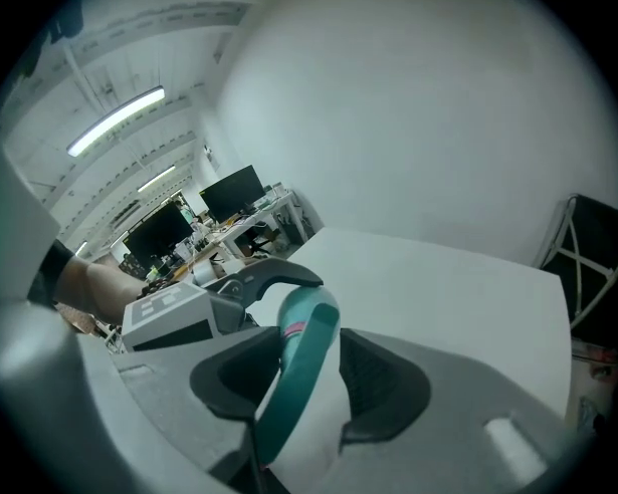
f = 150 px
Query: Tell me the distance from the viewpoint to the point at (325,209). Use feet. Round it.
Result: 5 feet
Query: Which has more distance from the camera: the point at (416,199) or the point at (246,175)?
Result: the point at (246,175)
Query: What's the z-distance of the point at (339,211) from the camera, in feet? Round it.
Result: 5 feet
